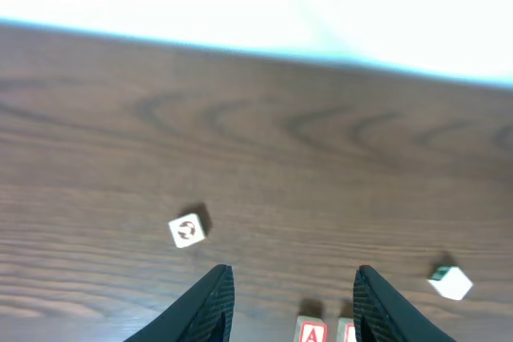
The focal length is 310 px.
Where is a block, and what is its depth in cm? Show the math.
Position in the image: (450, 281)
Opposite edges: (439, 294), (462, 271)
Size in the image = √((462 − 439)² + (294 − 271)²) = 33 px
Actual size ≈ 4.3 cm
Depth = focal length × actual size ÷ size in the image = 310 × 4.3 ÷ 33 = 40.4 cm
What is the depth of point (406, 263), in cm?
41.7
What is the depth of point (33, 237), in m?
0.355
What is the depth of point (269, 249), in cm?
39.3
